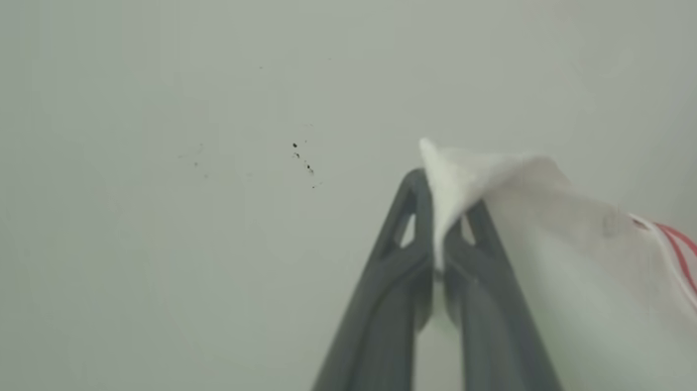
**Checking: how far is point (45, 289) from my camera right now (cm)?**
50.1 centimeters.

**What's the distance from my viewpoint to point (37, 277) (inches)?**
19.7 inches.

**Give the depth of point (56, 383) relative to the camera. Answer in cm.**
50.5 centimeters.

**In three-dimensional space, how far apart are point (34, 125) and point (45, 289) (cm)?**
14.9 centimeters.

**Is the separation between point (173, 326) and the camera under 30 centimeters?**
No.

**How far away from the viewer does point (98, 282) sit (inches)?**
19.9 inches.

